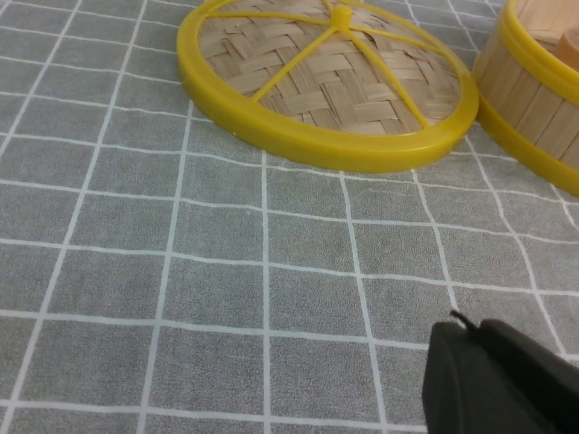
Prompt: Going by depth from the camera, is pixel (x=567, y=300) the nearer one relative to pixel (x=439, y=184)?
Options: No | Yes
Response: Yes

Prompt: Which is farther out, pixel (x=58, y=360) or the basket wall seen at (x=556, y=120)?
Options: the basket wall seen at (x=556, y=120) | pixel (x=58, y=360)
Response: the basket wall seen at (x=556, y=120)

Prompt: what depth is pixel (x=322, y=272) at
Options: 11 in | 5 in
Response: 11 in

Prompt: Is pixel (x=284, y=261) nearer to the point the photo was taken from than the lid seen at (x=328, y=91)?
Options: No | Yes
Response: Yes

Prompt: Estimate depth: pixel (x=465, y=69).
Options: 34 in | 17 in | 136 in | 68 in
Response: 17 in

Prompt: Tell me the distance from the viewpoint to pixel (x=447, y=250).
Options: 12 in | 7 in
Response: 12 in

